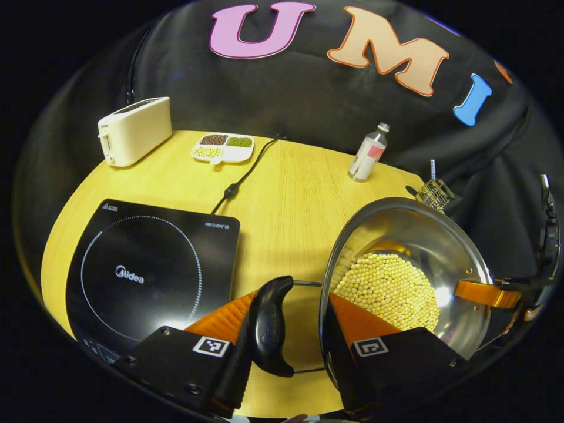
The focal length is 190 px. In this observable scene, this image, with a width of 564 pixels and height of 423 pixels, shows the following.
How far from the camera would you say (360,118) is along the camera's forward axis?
468 millimetres

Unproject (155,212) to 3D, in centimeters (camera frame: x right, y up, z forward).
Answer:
(-18.1, -0.1, 22.7)

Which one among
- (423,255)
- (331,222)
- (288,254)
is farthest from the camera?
(331,222)

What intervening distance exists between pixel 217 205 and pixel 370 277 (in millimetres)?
265

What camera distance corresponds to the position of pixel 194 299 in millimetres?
166

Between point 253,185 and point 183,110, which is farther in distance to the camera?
point 183,110

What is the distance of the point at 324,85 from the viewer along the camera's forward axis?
40.1cm

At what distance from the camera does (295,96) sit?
44.5 cm

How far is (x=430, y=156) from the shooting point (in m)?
0.52

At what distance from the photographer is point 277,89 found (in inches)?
17.02

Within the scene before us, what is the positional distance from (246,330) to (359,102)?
598mm

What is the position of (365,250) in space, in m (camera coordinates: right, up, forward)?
(0.095, -0.051, 0.197)

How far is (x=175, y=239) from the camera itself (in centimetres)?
20.9

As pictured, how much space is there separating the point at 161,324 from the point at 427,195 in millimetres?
657

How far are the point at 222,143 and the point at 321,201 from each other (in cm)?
32.0

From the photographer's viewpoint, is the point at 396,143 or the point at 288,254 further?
the point at 396,143

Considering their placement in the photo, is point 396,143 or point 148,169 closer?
point 148,169

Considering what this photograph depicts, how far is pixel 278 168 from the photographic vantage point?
447 mm

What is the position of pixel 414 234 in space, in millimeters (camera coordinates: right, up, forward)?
(165, -32, 192)

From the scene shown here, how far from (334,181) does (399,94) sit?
1.230 ft

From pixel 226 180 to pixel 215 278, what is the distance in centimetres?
25.8

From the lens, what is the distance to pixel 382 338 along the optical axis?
0.06 meters

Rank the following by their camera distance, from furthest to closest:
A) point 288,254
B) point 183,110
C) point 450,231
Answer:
point 183,110 → point 288,254 → point 450,231
